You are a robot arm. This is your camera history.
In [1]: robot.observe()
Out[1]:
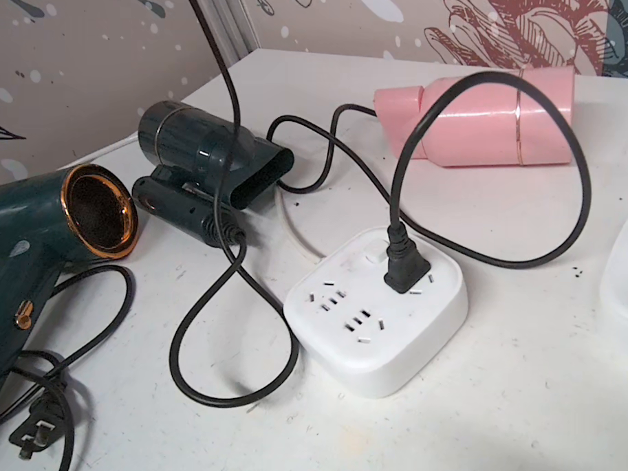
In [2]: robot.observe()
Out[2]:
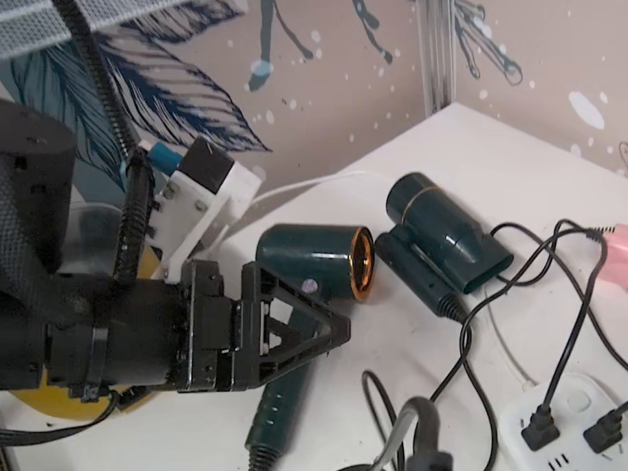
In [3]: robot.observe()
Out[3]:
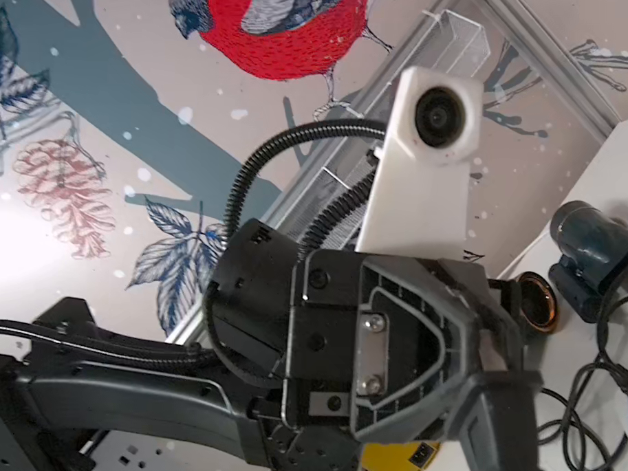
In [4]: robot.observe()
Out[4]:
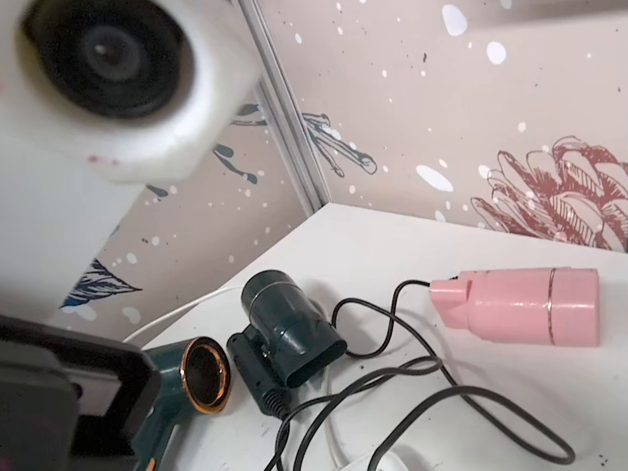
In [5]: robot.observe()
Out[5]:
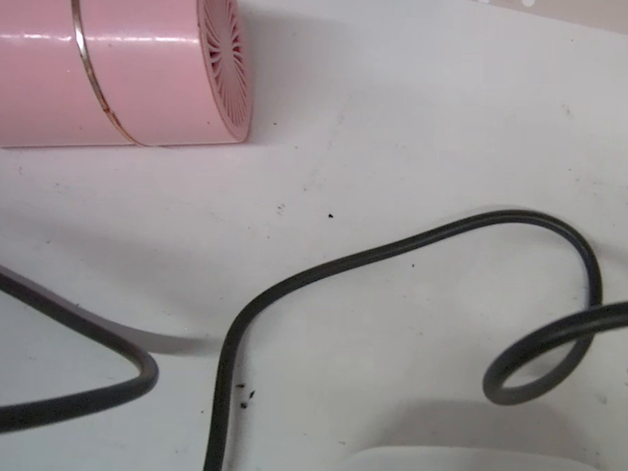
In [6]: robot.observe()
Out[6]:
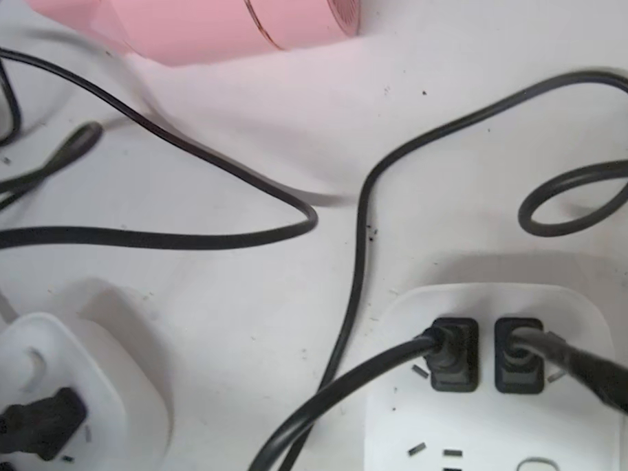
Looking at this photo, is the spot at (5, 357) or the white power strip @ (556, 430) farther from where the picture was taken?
The spot at (5, 357) is more distant.
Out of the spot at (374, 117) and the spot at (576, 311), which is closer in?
The spot at (576, 311) is nearer the lens.
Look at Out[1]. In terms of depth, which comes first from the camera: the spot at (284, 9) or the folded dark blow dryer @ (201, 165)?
The folded dark blow dryer @ (201, 165), by the look of it.
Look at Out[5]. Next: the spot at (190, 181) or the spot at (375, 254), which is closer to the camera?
Looks like the spot at (375, 254).
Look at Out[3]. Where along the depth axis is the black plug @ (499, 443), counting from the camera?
Around 87mm.
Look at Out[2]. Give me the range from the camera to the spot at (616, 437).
Somewhere near 297mm.
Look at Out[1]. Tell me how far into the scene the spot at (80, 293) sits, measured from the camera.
I'd say 451mm.
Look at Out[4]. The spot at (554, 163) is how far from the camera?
514mm or so.
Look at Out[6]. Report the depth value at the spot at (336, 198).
Around 253mm.
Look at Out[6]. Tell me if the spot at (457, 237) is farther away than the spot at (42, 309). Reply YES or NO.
NO
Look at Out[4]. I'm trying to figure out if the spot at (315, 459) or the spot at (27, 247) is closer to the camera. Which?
That's the spot at (27, 247).
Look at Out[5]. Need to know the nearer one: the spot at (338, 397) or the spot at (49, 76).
The spot at (338, 397) is nearer the lens.
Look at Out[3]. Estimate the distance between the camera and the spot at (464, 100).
Roughly 182mm.
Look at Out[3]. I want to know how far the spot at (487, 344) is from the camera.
It's 109mm away.
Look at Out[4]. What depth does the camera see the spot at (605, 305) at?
Roughly 409mm from the viewpoint.
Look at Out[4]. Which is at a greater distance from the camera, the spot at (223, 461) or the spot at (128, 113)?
The spot at (223, 461), it's more distant.
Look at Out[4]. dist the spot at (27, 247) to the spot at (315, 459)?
They're about 363mm apart.
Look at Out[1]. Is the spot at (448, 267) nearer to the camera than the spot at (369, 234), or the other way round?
That would be the spot at (448, 267).
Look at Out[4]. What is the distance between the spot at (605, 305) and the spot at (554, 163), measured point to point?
Approximately 181mm.
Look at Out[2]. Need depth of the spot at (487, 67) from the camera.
Estimated at 721mm.
